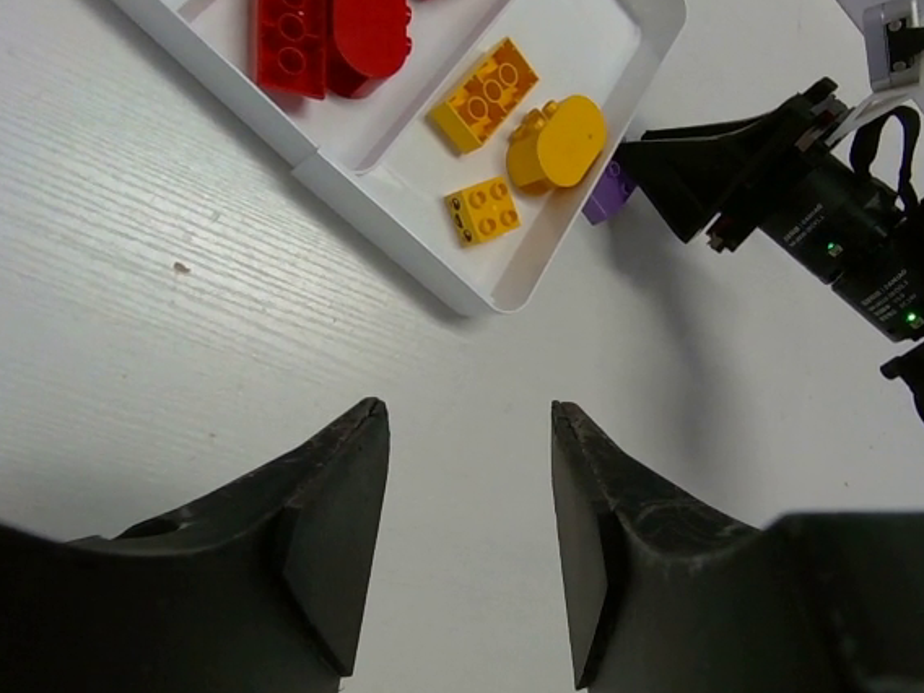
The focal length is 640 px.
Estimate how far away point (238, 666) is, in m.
0.068
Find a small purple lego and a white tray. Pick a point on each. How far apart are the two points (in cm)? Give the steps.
Small purple lego: at (612, 191), depth ≈ 42.6 cm
White tray: at (594, 15), depth ≈ 43.8 cm
Gap in the image plane ≈ 12.5 cm
Depth gap = 43.8 - 42.6 = 1.2 cm
Total distance = √(gap in the image plane² + depth gap²) = √(12.5² + 1.2²) = 12.6 cm
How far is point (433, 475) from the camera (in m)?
0.368
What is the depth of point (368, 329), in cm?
34.6
